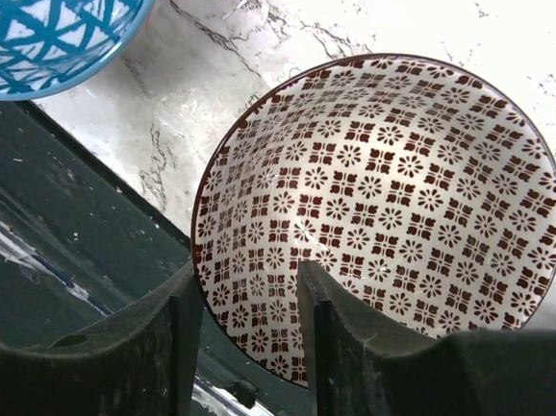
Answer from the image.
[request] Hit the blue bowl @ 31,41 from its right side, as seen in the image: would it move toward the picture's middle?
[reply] No
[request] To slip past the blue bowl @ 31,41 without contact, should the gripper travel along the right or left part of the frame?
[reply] Right
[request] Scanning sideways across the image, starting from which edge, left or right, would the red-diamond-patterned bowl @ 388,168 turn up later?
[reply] Left
